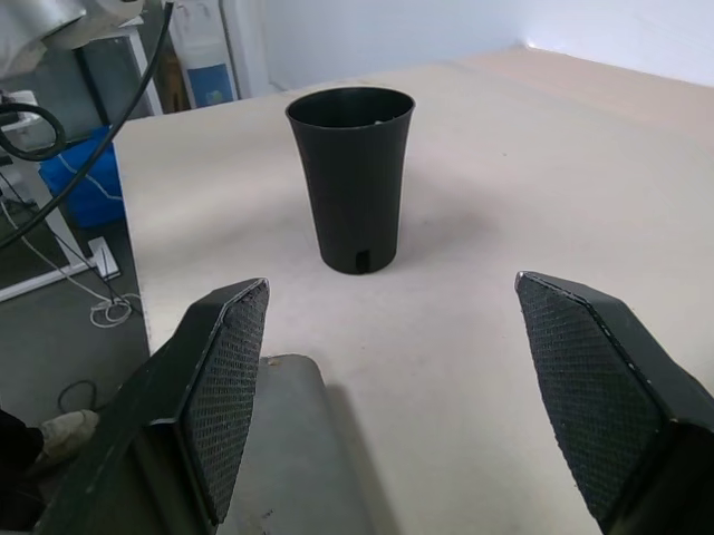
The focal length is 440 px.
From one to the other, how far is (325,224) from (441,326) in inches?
4.04

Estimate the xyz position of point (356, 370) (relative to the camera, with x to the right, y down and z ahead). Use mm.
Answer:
(3, 62, 252)

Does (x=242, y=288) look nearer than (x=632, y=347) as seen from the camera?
No

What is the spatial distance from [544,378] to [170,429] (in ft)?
0.234

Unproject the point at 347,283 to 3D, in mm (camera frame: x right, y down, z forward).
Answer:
(-3, 14, 313)

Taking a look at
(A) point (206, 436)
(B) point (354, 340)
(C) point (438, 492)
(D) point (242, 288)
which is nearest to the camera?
(A) point (206, 436)

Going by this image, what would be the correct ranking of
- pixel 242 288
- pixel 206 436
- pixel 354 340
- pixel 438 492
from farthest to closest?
pixel 354 340
pixel 438 492
pixel 242 288
pixel 206 436

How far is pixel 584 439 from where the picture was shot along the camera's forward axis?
0.242 feet

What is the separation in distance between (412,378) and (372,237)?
0.102 m

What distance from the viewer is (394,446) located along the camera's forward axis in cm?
21.4

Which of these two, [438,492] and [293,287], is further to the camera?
[293,287]

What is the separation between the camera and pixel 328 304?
0.973 feet

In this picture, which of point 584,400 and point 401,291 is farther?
point 401,291

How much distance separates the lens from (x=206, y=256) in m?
0.351

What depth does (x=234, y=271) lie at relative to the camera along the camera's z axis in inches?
13.12

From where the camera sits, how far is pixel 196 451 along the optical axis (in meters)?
0.062

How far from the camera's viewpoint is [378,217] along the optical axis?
11.64 inches

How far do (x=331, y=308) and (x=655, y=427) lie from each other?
0.791 ft

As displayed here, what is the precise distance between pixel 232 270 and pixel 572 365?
0.289 m

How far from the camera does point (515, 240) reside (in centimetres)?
34.2

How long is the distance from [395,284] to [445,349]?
0.066m

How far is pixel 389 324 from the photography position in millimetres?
278

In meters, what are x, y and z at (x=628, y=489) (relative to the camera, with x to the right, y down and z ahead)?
(0.040, 0.033, 0.063)
